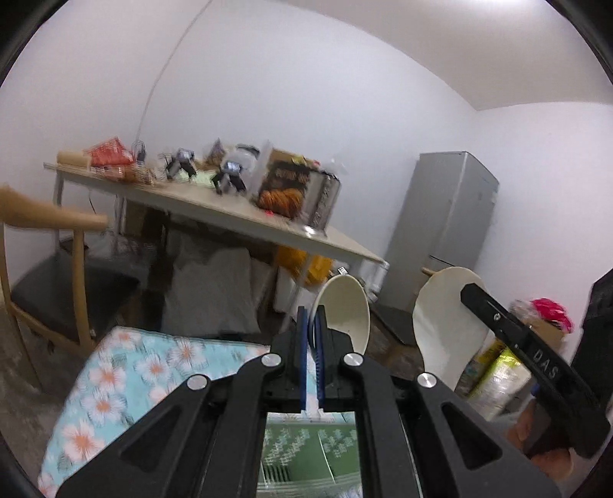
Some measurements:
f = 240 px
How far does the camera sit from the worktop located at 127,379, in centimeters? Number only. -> 23.8
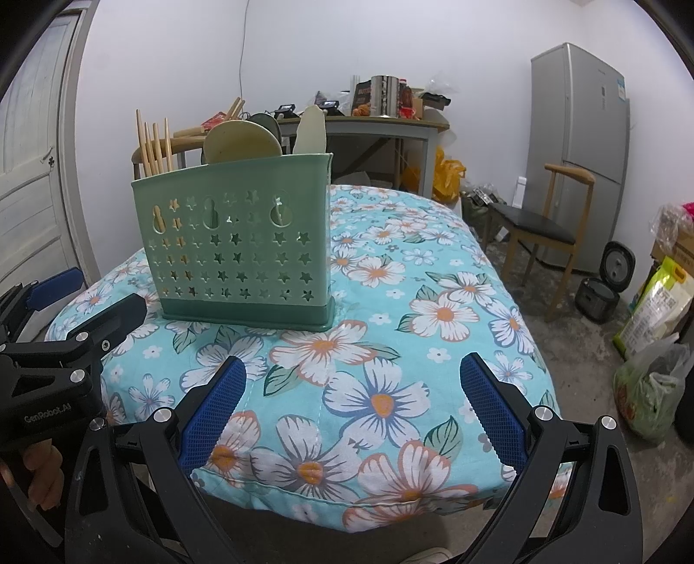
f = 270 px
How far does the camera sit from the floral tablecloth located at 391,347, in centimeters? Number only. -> 19.9
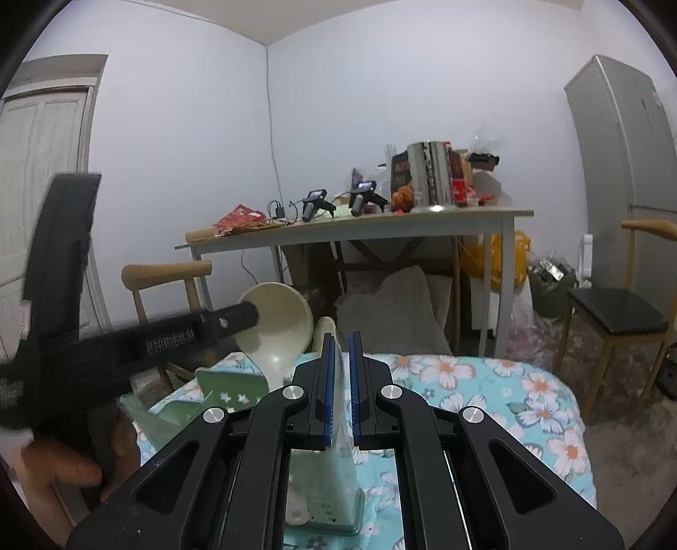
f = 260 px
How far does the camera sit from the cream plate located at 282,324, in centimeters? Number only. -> 19.2
